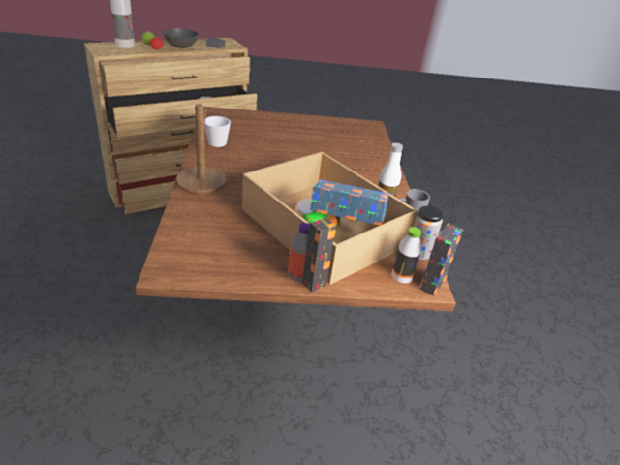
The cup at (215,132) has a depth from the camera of 1.61 metres.
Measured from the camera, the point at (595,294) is 2.55 metres away.
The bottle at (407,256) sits 1.20 metres from the camera.
